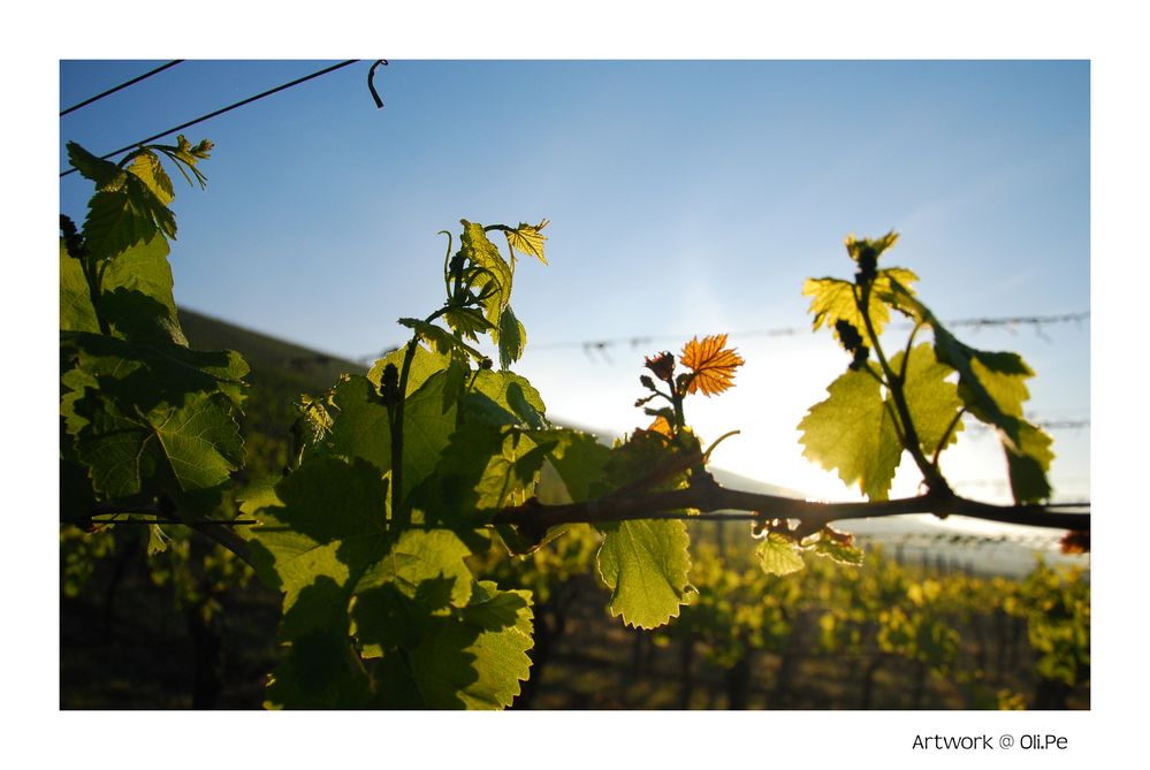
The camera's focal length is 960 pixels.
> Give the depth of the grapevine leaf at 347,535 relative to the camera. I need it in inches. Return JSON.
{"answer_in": 21.9}
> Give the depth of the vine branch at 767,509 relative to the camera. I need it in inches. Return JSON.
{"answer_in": 19.2}
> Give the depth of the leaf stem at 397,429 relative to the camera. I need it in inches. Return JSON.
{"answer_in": 23.1}
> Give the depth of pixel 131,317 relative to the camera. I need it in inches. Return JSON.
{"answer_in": 28.7}
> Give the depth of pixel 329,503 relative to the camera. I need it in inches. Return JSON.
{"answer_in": 21.8}
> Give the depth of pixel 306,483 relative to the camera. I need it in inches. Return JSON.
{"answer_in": 21.7}
